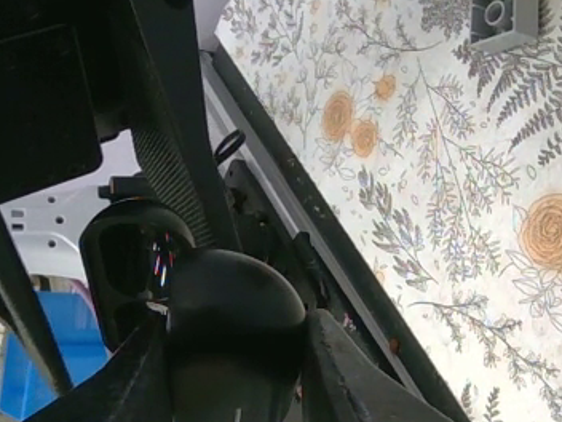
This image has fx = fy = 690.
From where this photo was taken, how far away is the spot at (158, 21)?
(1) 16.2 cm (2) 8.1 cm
1
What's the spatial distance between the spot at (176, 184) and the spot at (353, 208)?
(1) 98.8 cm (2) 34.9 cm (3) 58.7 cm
2
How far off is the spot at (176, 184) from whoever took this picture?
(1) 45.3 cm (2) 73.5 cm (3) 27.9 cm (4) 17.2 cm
4
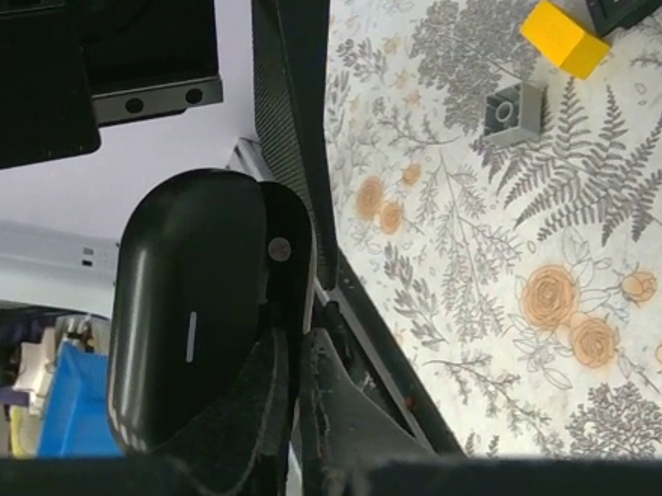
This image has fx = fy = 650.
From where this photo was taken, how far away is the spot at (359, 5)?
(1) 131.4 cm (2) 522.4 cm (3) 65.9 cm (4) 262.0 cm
3
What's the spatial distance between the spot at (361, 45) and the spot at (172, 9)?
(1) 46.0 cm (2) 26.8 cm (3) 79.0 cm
1
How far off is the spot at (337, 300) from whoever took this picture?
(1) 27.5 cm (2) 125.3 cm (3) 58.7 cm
3
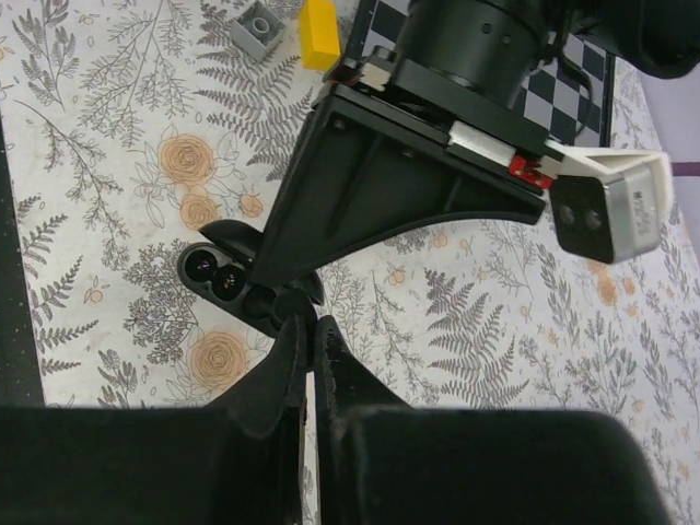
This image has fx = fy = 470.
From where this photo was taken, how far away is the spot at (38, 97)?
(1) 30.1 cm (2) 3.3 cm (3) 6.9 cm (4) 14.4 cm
1
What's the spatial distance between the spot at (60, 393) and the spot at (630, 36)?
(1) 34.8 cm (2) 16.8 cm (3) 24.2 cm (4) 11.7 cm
1
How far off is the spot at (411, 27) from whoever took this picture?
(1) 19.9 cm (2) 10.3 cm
1
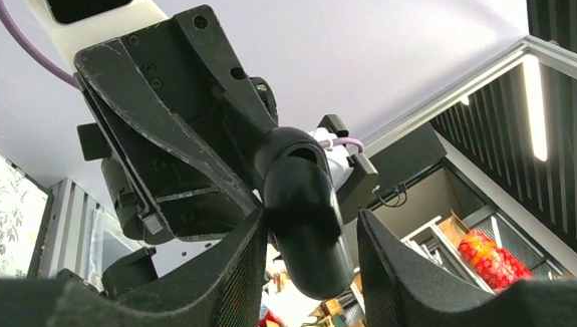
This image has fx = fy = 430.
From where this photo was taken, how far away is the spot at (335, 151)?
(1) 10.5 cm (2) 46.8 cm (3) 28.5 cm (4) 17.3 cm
2
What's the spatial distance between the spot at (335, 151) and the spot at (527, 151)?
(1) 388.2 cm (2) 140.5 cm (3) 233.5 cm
1
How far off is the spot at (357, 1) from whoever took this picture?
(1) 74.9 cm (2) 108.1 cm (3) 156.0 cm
1
